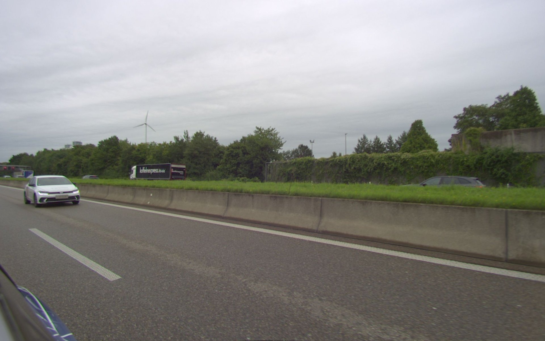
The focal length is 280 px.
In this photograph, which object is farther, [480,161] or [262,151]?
[262,151]

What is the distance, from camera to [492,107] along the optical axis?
40.3 metres

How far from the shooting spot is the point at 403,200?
5.87m

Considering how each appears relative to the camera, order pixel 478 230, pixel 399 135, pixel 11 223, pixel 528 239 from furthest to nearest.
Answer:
pixel 399 135 → pixel 11 223 → pixel 478 230 → pixel 528 239

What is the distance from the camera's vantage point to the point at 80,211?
1174cm

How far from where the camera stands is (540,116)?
1110 inches

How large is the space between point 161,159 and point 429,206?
241 feet

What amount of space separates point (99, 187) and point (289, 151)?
180ft

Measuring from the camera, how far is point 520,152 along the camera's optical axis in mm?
26007

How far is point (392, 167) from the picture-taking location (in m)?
33.2

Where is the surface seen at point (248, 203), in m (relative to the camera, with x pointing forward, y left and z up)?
(8.58, 0.59, -0.99)

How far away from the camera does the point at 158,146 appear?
7671 cm

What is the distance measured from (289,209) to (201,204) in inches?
156

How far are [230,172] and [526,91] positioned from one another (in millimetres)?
44320

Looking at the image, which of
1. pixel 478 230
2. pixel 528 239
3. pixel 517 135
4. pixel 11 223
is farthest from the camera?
pixel 517 135

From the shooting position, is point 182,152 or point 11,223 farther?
point 182,152

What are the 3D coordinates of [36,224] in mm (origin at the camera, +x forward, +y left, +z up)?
(8739, 7156, -1629)

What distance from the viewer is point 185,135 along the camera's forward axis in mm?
71854

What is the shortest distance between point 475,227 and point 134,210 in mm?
11196

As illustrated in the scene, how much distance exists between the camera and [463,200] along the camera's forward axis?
5.23 metres

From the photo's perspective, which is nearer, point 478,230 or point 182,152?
point 478,230

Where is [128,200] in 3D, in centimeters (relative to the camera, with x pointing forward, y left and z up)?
(1402, 694, -150)

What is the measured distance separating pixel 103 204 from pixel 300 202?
11261 millimetres
